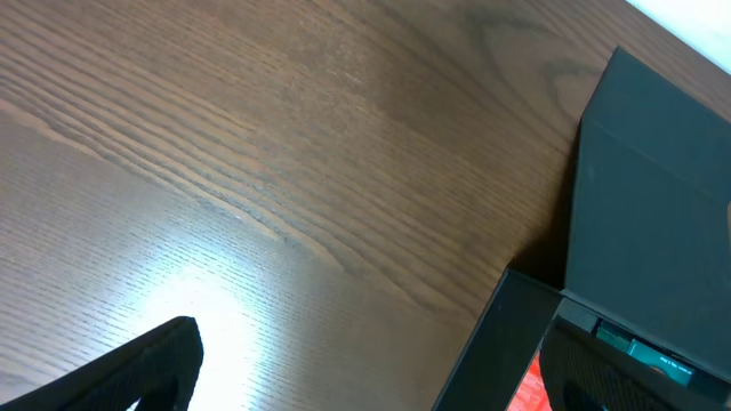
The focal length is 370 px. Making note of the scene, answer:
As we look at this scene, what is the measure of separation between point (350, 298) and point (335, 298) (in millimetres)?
14

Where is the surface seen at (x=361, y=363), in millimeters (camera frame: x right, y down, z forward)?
(-6, 148, 348)

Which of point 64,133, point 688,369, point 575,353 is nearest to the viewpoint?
point 575,353

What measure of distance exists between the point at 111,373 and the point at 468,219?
1.050ft

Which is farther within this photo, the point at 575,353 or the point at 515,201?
the point at 515,201

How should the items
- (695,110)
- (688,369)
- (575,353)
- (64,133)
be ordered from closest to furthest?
(575,353)
(64,133)
(688,369)
(695,110)

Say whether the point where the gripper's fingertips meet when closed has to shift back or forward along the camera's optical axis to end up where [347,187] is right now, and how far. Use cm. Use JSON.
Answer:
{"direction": "forward", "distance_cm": 23.6}

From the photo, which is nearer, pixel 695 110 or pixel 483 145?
pixel 483 145

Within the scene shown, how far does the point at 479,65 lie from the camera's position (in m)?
0.340

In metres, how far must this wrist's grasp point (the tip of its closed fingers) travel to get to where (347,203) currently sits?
0.240

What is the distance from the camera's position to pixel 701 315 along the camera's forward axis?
328mm

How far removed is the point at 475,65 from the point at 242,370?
348 mm

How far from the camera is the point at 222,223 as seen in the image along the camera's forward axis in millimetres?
317

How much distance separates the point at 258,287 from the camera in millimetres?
327

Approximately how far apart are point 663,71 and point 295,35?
0.365 metres

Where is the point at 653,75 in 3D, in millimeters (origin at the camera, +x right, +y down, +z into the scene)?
(288, -132, 371)

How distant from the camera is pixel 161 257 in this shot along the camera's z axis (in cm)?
31.2

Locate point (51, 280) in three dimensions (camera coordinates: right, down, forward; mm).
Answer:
(-259, 61, 300)

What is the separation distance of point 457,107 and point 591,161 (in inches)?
5.39

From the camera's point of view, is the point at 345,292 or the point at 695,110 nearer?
the point at 345,292

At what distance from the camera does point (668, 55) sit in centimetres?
37.1

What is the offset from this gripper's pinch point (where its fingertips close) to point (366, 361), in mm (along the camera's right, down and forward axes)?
(-1, 112, 253)

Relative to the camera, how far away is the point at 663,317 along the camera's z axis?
310mm

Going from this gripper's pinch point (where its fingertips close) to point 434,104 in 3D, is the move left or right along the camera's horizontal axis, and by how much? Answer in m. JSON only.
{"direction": "right", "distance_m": 0.061}

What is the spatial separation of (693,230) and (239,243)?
0.440m

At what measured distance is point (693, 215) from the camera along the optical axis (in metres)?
0.375

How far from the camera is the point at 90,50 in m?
0.289
